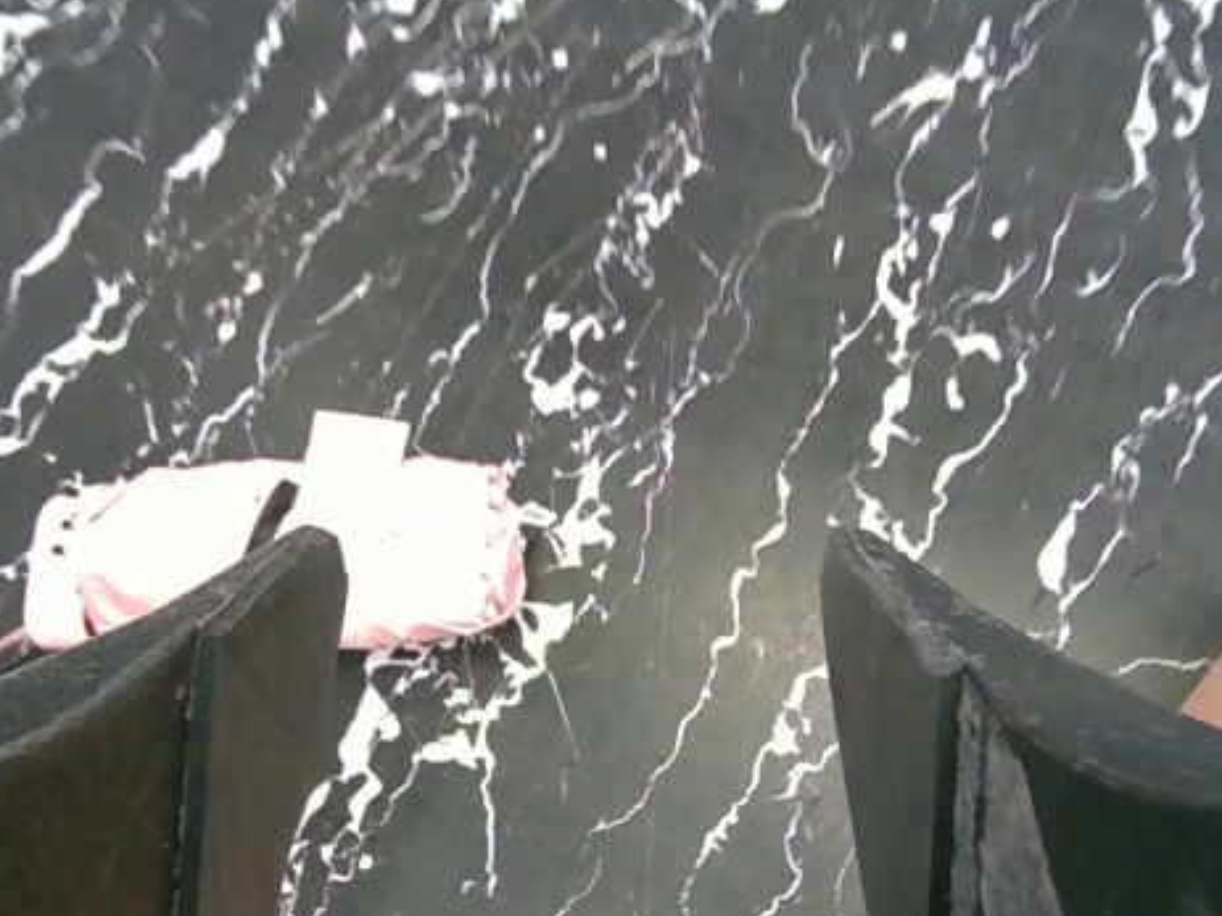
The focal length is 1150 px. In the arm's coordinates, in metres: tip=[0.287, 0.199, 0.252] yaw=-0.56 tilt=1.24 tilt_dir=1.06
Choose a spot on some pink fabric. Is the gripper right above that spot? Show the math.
Pink fabric: at (141, 537)
Going straight down, the gripper lands at: (719, 731)
Gap right in the picture ≈ -0.175 m
Gap up in the picture ≈ 0.058 m
Picture right, in the arm's axes = (cos(yaw), sin(yaw)) = (cos(-0.56), sin(-0.56)) = (0.847, -0.531)
Picture up, in the arm's axes = (-sin(yaw), cos(yaw)) = (0.531, 0.847)
Move = gap right * picture right + gap up * picture up = -0.175 * (0.847, -0.531) + 0.058 * (0.531, 0.847) = (-0.117, 0.142) m
Target = tip + move = (0.287, 0.199) + (-0.117, 0.142) = (0.170, 0.341) m
Length of the move = sqrt((-0.117)^2 + 0.142^2) = 0.184 m
Lined up (within 0.02 m)? 0.184 >= 0.02, so no
